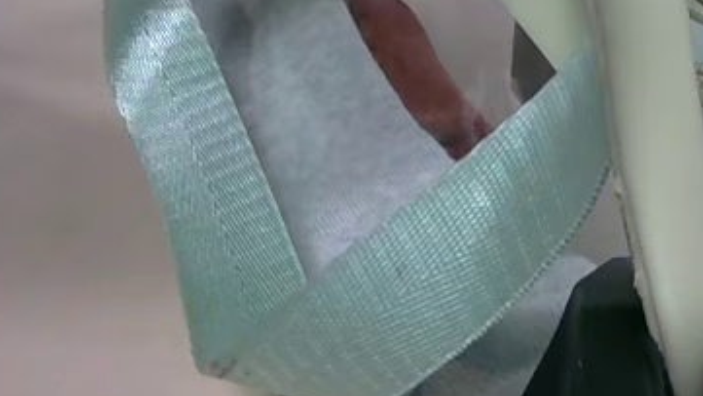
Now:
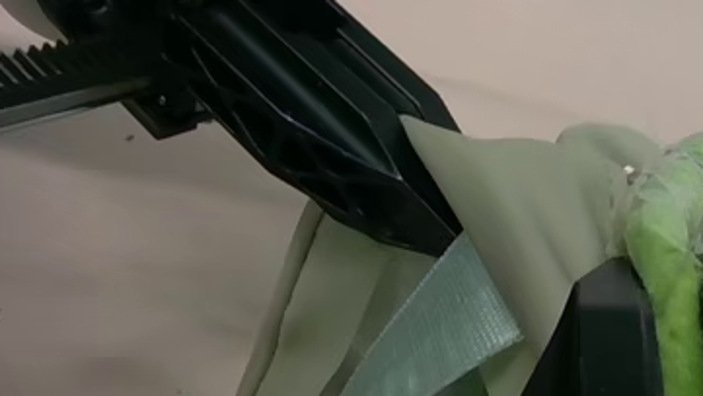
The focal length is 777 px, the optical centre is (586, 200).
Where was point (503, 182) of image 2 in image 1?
out of view
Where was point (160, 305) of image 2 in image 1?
out of view
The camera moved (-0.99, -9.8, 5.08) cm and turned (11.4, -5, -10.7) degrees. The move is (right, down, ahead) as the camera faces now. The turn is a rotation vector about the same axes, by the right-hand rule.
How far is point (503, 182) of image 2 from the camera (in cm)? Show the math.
In image 1: out of view, so can't triangulate
Estimated depth ≈ 11.9 cm
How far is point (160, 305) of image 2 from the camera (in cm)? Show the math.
In image 1: out of view, so can't triangulate
Estimated depth ≈ 25.9 cm
